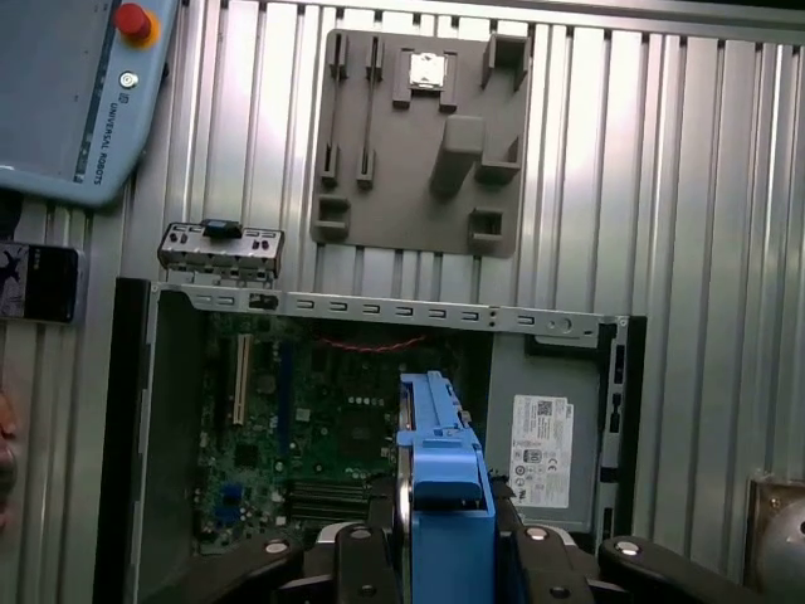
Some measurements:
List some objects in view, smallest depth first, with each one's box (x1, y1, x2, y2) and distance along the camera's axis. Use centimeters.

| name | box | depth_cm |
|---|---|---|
| metal bracket | [157, 220, 284, 283] | 37.1 |
| green motherboard | [194, 313, 491, 555] | 48.4 |
| black smartphone | [0, 242, 86, 323] | 48.8 |

